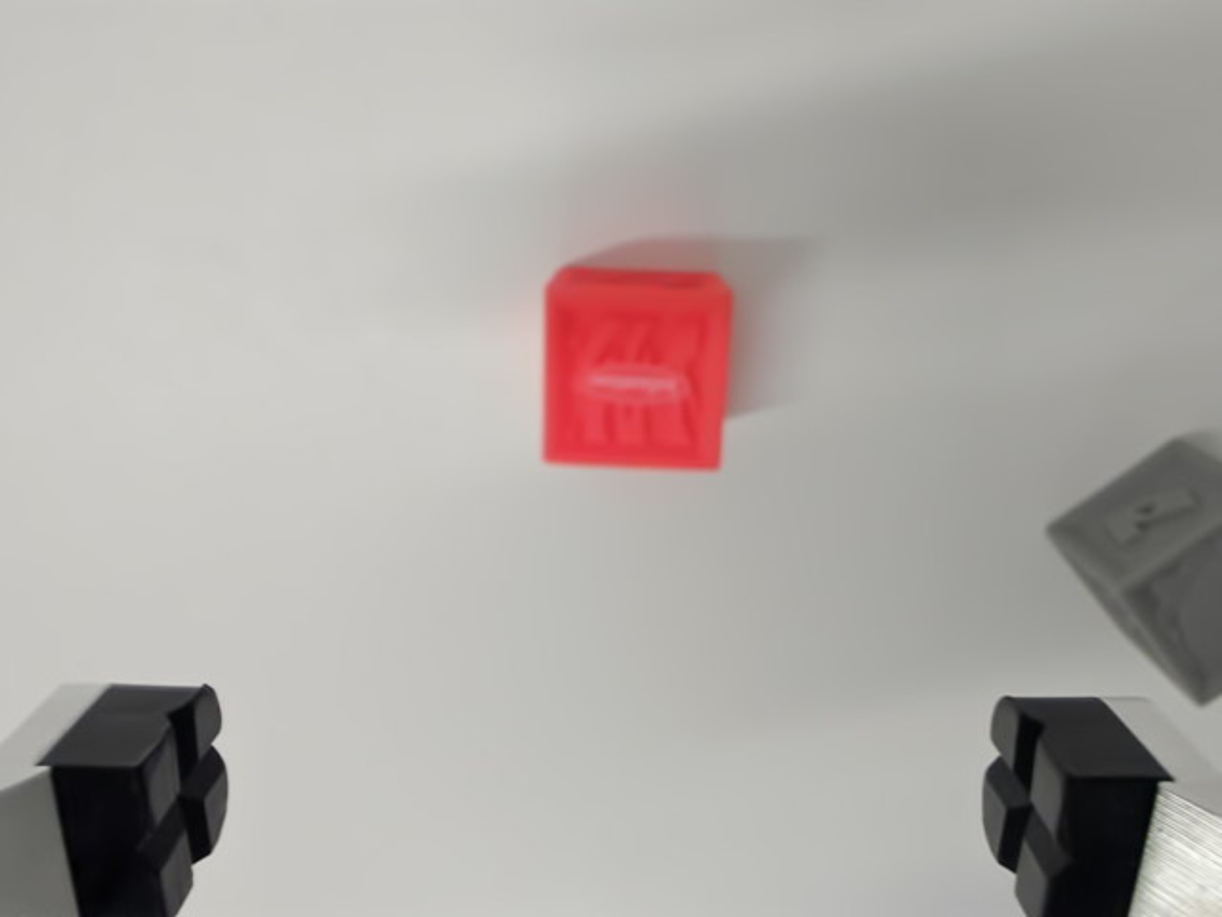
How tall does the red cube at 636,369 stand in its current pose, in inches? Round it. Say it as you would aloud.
Two inches.
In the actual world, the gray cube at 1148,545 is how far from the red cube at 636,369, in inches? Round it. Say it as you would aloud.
Seven inches.
